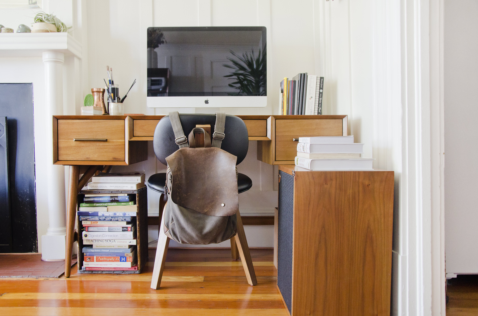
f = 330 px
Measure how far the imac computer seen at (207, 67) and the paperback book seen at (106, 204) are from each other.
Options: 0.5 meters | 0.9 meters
0.9 meters
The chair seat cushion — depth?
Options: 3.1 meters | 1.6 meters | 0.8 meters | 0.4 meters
1.6 meters
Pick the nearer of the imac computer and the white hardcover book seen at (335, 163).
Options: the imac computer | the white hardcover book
the white hardcover book
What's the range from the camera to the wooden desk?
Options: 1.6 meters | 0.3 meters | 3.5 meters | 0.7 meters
1.6 meters
